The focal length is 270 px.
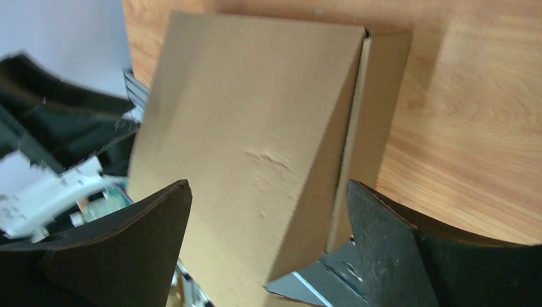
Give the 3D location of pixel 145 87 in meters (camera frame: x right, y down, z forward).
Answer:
(-0.283, -0.149, 0.628)

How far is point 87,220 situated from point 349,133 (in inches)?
31.14

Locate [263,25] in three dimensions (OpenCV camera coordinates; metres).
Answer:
(-0.004, -0.099, 0.214)

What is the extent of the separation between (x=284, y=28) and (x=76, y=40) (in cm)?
60.0

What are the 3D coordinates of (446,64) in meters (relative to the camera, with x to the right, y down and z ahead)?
(0.123, -0.060, 0.187)

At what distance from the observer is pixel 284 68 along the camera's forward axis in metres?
0.20

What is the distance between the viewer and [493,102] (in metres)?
0.17

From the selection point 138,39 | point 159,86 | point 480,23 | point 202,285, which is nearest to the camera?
point 480,23

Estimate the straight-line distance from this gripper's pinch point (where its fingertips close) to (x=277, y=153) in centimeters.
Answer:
5.2

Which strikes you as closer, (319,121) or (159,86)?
(319,121)

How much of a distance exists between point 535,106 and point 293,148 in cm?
14.6

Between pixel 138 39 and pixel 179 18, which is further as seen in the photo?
pixel 138 39

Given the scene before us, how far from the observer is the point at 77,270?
6.2 cm

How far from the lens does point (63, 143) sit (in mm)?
265

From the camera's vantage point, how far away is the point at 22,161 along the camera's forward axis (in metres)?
0.62

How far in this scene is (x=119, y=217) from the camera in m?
0.09

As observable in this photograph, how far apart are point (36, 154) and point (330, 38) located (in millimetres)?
286

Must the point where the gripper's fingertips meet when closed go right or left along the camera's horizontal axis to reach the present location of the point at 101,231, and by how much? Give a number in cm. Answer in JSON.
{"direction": "left", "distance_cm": 4.2}

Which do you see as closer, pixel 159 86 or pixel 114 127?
pixel 114 127

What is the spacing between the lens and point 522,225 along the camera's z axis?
0.601 feet

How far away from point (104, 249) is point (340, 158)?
0.510 feet

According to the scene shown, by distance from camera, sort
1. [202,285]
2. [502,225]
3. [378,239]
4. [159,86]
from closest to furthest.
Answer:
[378,239] < [502,225] < [202,285] < [159,86]

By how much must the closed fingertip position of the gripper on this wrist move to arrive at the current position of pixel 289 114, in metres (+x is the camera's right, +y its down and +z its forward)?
(0.021, -0.044, 0.043)

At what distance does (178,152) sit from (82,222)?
623 millimetres

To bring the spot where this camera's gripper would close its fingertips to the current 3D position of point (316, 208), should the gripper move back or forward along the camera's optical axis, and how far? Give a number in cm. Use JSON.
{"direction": "forward", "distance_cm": 5.0}

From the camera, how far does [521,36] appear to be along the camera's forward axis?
0.16 meters

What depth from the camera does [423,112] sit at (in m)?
0.21
